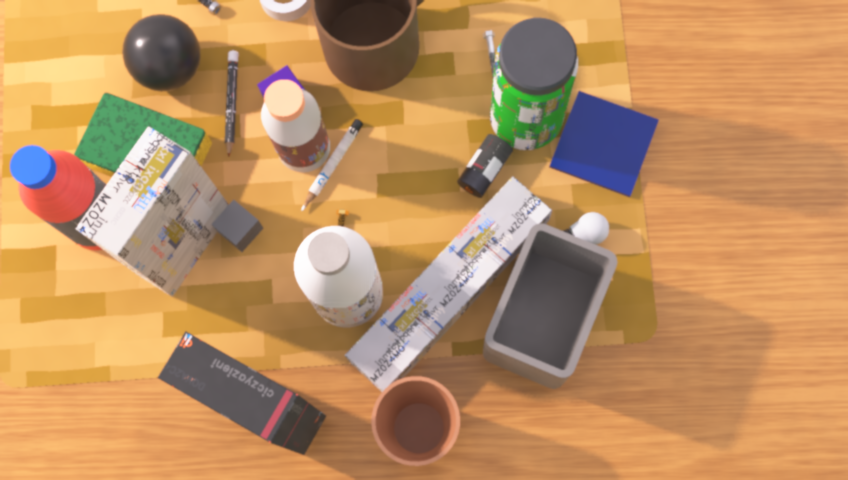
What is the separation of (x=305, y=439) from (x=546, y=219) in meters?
0.270

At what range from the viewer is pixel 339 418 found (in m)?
0.953

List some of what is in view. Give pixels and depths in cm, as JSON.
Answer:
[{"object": "box", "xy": [448, 286], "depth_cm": 93.8}, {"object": "pen", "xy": [333, 161], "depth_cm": 99.4}]

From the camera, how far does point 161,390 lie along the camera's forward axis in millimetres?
962

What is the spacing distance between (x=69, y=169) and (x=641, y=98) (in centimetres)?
48.8

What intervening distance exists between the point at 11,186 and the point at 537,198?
46.0cm

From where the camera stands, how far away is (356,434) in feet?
3.115

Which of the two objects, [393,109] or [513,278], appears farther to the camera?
[393,109]

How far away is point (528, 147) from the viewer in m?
0.988

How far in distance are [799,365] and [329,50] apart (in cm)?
47.2

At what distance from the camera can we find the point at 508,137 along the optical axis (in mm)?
978

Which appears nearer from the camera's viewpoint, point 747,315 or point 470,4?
point 747,315

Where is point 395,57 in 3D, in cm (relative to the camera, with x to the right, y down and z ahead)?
(-2.4, -15.3, 96.2)

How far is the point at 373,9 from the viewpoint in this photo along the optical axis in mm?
1031

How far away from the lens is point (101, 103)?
38.81 inches

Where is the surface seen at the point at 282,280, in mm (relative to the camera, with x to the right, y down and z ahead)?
(-121, 35, 980)

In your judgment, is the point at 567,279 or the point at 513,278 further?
the point at 567,279

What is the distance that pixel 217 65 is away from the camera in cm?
102.7
